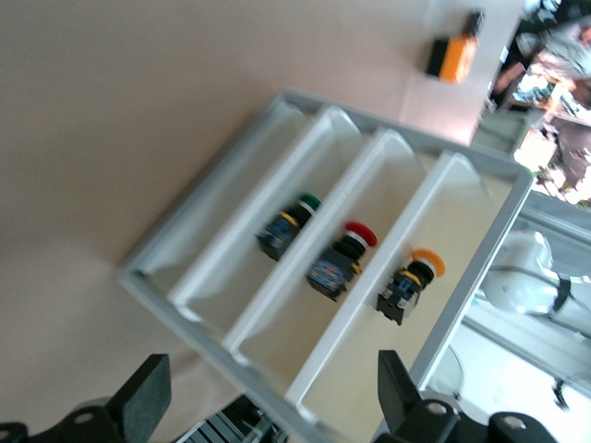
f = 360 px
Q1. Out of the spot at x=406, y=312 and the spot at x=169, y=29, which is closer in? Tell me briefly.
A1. the spot at x=169, y=29

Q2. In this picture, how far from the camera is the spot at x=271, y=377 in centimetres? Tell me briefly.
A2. Close to 28.9 centimeters.

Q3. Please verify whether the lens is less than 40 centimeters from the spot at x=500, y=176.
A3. Yes

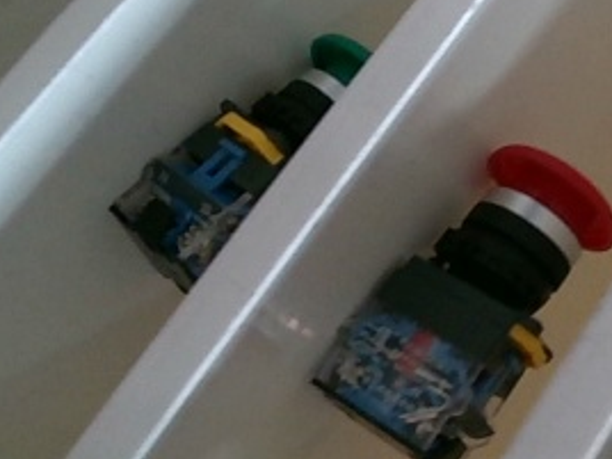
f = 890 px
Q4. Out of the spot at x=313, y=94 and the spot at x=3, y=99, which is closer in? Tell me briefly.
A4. the spot at x=3, y=99

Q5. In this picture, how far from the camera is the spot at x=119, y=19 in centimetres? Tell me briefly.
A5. Close to 19.9 centimeters.

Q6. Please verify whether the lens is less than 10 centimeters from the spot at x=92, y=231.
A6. No

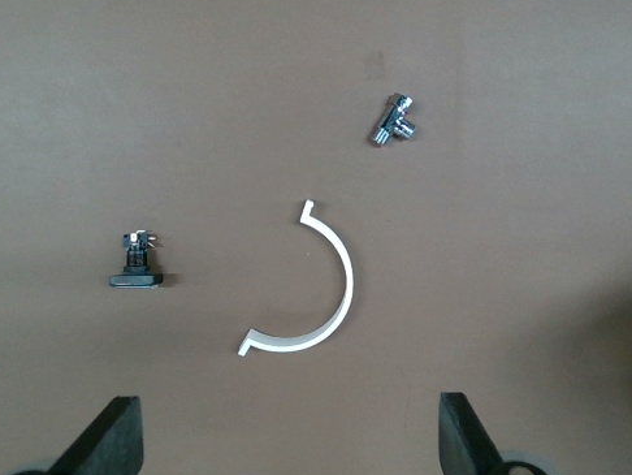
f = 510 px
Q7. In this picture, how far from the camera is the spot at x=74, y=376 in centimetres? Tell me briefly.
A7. Close to 61.3 centimeters.

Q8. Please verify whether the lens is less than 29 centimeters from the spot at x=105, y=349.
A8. No

